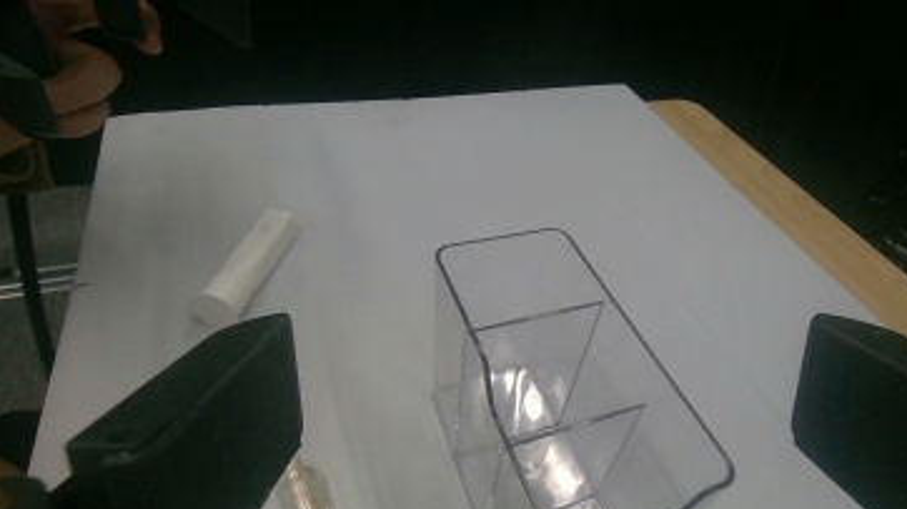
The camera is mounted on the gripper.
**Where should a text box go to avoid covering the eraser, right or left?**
Right.

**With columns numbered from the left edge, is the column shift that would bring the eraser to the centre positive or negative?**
Positive.

